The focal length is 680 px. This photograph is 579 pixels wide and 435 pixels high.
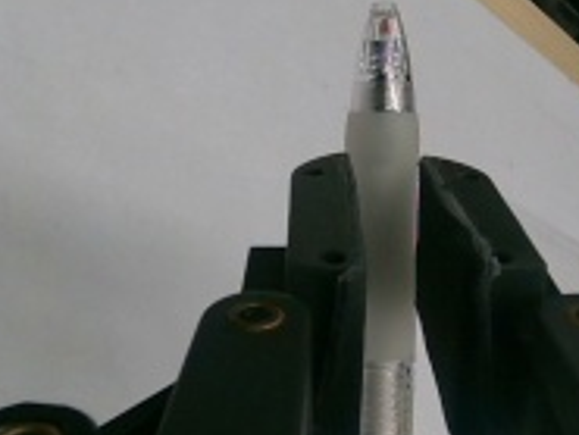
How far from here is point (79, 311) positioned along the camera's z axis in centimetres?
16.5

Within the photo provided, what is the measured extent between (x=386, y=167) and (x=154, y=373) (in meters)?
0.095

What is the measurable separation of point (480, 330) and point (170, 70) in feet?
0.517

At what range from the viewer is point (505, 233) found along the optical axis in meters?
0.084

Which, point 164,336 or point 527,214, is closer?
point 164,336

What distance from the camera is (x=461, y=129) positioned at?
1.023 feet

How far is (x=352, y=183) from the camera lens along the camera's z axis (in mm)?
99

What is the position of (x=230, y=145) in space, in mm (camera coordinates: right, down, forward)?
(-18, -23, 216)

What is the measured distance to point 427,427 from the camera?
22.3cm

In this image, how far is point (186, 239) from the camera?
0.192 metres

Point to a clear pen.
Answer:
(389, 223)

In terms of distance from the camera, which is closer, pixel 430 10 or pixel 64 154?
pixel 64 154

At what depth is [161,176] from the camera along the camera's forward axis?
195 millimetres

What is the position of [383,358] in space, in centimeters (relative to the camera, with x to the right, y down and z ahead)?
(1.4, 2.1, 10.0)

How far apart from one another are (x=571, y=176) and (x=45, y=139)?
0.293 m

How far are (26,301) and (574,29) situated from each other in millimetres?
2471

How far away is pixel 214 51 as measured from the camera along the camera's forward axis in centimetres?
22.8

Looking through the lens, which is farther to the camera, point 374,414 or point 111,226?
point 111,226
